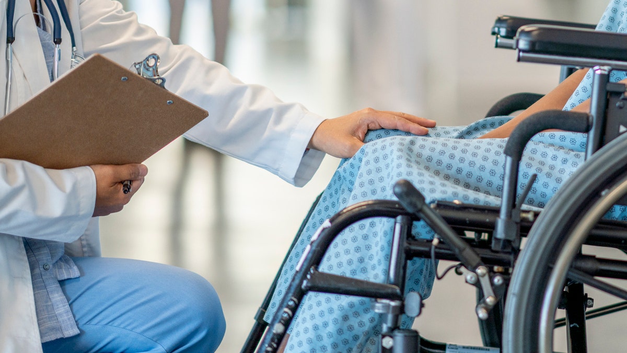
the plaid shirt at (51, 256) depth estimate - 1.52 meters
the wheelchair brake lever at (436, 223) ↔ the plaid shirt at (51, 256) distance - 0.66 meters
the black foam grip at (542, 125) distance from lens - 1.16 meters
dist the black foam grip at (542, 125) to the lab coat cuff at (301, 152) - 0.56 meters
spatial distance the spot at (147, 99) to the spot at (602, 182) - 0.61 meters
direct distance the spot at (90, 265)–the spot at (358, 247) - 0.49 meters
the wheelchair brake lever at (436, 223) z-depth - 1.16 meters
